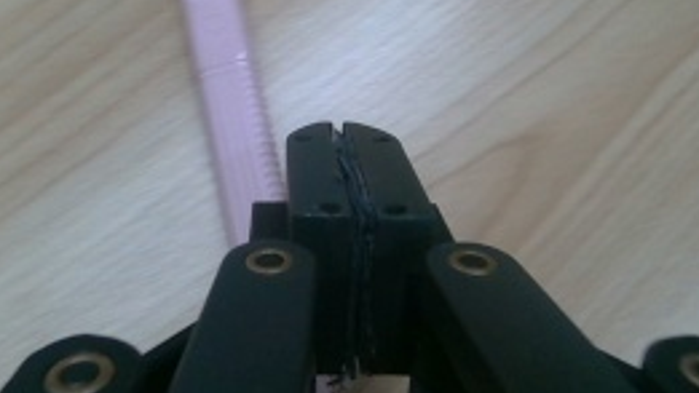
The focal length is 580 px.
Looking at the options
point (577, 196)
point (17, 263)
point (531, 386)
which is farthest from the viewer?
point (577, 196)

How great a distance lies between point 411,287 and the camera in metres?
0.082

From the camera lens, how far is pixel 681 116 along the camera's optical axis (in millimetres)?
138

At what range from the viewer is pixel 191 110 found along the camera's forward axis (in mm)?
122

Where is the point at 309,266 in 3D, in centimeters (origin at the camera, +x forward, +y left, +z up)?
(7.4, 0.5, -0.9)

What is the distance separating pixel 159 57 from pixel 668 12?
0.122 metres

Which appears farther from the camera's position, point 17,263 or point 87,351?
point 17,263

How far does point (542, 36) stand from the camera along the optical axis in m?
0.140

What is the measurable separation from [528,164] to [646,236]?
0.029 meters

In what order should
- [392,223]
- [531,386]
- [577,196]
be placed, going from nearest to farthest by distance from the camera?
[531,386]
[392,223]
[577,196]

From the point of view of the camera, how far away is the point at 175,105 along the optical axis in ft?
0.399

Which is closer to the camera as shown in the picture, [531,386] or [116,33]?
[531,386]

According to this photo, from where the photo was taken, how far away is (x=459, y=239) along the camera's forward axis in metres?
0.122

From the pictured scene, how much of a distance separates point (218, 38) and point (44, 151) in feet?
0.145

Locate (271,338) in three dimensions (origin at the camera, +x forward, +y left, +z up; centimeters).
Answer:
(6.2, 0.8, -1.5)

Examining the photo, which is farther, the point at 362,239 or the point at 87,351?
the point at 362,239

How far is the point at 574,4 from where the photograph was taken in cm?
14.4

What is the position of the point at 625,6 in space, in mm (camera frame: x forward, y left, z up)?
(145, -66, 46)

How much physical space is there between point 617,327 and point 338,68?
0.079 metres

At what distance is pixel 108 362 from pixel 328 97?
0.265 feet

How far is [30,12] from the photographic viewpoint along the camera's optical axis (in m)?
0.123

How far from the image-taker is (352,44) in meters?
0.132
